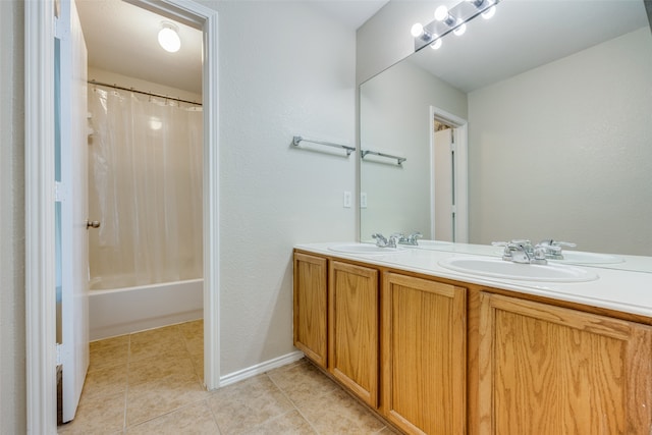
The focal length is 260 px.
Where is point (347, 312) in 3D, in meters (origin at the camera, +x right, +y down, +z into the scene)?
(0.11, 0.47, 1.29)

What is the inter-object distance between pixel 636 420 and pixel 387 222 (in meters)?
1.42

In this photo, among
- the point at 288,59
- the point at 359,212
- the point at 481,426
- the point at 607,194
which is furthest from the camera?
the point at 359,212

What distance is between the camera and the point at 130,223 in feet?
7.92

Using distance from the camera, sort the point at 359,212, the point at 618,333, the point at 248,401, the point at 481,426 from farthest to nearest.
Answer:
the point at 359,212 → the point at 248,401 → the point at 481,426 → the point at 618,333

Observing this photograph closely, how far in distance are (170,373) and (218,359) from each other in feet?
1.29

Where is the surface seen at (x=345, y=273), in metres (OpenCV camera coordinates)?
(0.10, 0.28, 1.29)

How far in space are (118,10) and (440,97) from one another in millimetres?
2111

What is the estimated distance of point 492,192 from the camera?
1.31 meters

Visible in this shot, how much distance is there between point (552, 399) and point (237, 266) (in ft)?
4.52

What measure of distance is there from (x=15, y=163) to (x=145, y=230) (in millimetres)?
1672

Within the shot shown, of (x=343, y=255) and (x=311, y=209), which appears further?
(x=311, y=209)

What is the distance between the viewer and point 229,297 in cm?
147

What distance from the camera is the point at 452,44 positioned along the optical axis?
4.87 feet

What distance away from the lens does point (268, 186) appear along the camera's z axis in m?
1.61

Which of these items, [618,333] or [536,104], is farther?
[536,104]

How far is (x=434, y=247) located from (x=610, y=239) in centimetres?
71

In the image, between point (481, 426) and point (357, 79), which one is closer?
point (481, 426)

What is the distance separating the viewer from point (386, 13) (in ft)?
5.89

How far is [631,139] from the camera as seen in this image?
933mm

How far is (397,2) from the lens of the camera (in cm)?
172

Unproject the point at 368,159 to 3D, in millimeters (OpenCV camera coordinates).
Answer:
(321, -441, 1980)

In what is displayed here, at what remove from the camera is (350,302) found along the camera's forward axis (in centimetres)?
127
